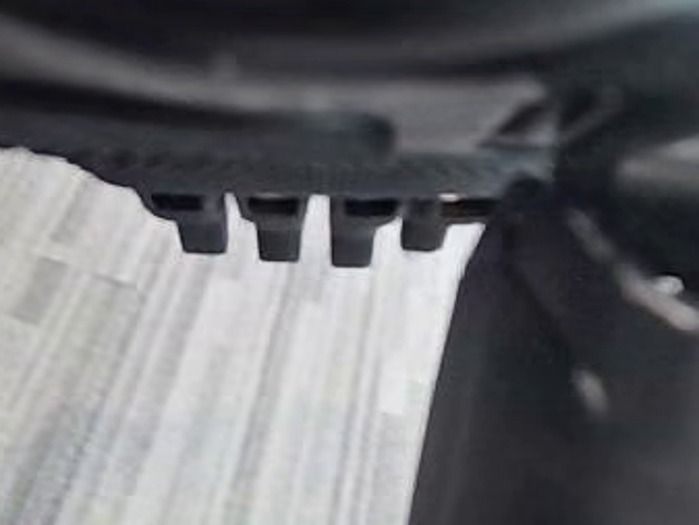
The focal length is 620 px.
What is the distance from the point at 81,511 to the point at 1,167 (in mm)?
394

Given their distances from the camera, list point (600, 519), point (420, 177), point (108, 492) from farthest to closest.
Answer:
1. point (108, 492)
2. point (420, 177)
3. point (600, 519)

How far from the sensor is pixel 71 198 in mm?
695

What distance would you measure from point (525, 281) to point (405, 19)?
2.3 cm

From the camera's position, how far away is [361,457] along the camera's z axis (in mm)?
691

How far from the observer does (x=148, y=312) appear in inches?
26.54

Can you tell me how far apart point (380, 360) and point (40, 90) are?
710 mm

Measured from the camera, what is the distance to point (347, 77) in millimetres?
55

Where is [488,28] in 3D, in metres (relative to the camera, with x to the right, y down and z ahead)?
(0.011, -0.019, 0.051)

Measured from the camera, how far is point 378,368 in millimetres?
745

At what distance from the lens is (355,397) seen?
71.9 centimetres

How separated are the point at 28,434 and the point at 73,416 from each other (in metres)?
0.044

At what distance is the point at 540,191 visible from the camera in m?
0.053

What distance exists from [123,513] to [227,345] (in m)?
0.201

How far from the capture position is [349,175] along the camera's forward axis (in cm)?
7.2

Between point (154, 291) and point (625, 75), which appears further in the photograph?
point (154, 291)

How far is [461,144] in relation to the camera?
0.062 meters

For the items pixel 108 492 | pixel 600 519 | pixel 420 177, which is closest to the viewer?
pixel 600 519

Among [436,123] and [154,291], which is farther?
[154,291]

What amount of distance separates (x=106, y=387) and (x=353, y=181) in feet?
2.047

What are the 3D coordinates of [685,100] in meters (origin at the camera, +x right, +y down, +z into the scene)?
(0.027, -0.013, 0.053)

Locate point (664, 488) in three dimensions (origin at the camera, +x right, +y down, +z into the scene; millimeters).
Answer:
(20, 15, 42)

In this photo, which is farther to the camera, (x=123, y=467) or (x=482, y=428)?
(x=123, y=467)
